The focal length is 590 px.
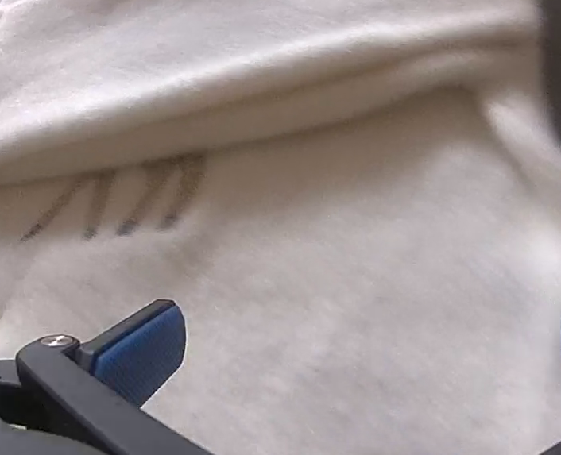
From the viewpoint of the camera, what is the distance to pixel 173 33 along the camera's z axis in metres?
0.29

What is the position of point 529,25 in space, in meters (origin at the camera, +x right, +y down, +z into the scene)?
(0.098, -0.080, 0.210)

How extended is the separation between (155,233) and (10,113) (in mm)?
132

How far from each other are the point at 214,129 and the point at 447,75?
3.90 inches

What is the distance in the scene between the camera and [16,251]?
0.886ft

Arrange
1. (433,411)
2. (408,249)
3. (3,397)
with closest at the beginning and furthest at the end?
1. (3,397)
2. (433,411)
3. (408,249)

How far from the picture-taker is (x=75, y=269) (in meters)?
0.25

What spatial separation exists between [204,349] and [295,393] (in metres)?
0.04

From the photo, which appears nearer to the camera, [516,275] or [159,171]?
[516,275]

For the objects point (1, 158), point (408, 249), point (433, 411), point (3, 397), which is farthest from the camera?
point (1, 158)

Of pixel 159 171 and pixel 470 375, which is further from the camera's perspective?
pixel 159 171

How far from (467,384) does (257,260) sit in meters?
0.09

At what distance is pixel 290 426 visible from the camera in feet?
0.60

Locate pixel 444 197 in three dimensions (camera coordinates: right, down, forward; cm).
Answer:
(5.8, -1.0, 20.6)

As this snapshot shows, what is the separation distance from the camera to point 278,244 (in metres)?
0.22

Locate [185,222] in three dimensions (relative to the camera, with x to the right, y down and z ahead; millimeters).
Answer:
(-39, -2, 241)

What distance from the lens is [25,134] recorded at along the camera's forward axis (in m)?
0.28

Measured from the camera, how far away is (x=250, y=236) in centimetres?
22.7

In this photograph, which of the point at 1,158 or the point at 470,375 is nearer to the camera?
the point at 470,375

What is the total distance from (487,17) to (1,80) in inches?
11.05

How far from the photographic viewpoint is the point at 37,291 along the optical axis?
0.25 metres

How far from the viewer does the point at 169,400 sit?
0.20m

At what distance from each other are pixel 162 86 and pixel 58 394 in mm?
194
